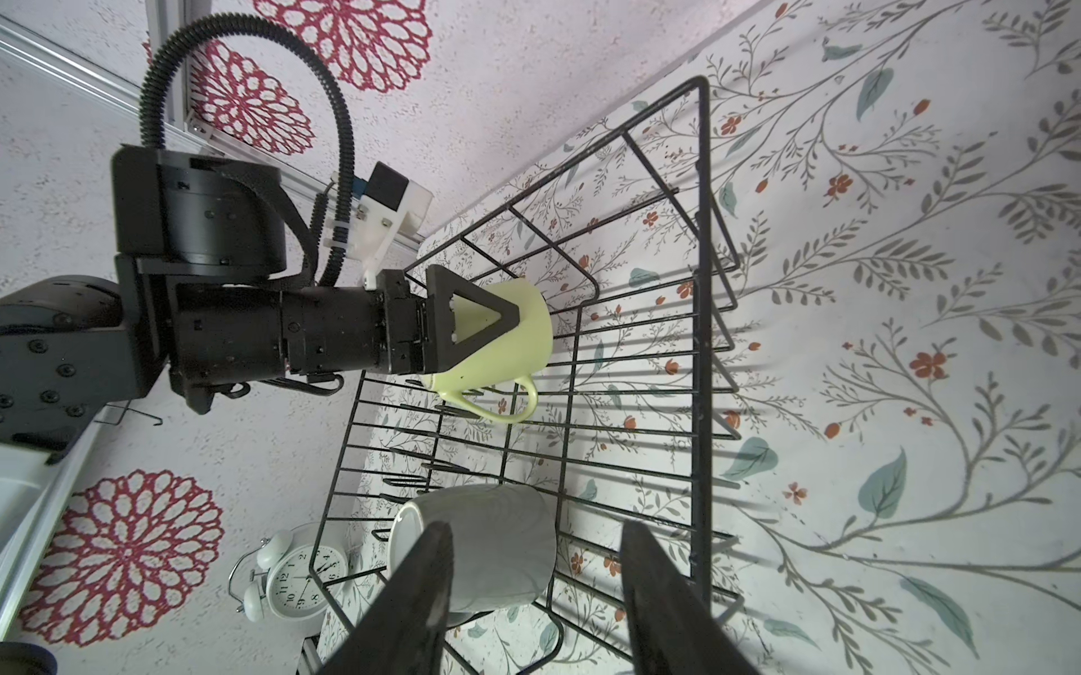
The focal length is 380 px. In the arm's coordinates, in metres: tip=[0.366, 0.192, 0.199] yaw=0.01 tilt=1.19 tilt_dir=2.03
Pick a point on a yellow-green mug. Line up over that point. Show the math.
Yellow-green mug: at (516, 355)
Going straight down, the gripper lands at: (796, 558)
Error right in the image ≈ -0.121 m
Error up in the image ≈ 0.125 m
Image right, in the arm's axes = (cos(yaw), sin(yaw)) = (cos(0.01), sin(0.01)) = (1.000, 0.010)
Image up, in the arm's axes = (-sin(yaw), cos(yaw)) = (-0.010, 1.000)
Move = error right * image right + error up * image up = -0.121 * (1.000, 0.010) + 0.125 * (-0.010, 1.000) = (-0.122, 0.124) m
New position = tip + move = (0.366, 0.192) + (-0.122, 0.124) = (0.244, 0.316) m
Distance to move = sqrt((-0.122)^2 + 0.124^2) = 0.174 m
Lined up before the move (within 0.02 m)? 0.174 >= 0.02, so no
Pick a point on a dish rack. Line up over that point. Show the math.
Dish rack: at (437, 465)
Going straight down, the gripper lands at: (796, 558)
Error right in the image ≈ -0.359 m
Error up in the image ≈ 0.097 m
Image right, in the arm's axes = (cos(yaw), sin(yaw)) = (cos(0.01), sin(0.01)) = (1.000, 0.010)
Image up, in the arm's axes = (-sin(yaw), cos(yaw)) = (-0.010, 1.000)
Move = error right * image right + error up * image up = -0.359 * (1.000, 0.010) + 0.097 * (-0.010, 1.000) = (-0.360, 0.093) m
New position = tip + move = (0.366, 0.192) + (-0.360, 0.093) = (0.006, 0.285) m
Distance to move = sqrt((-0.360)^2 + 0.093^2) = 0.372 m
Lined up before the move (within 0.02 m)? 0.372 >= 0.02, so no
